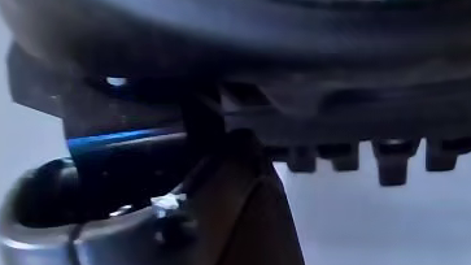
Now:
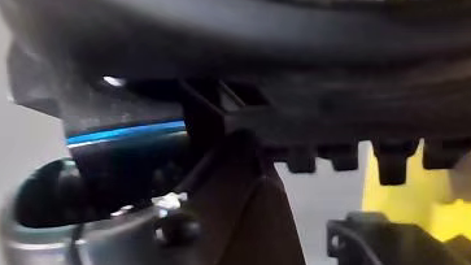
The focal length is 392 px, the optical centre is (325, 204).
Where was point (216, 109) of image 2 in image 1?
on the gripper
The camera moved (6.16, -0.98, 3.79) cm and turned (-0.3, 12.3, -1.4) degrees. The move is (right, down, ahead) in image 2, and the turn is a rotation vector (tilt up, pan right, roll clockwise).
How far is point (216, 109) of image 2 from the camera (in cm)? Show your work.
Match in image 1: it moves with the camera, so can't triangulate
Depth ≈ 6.8 cm
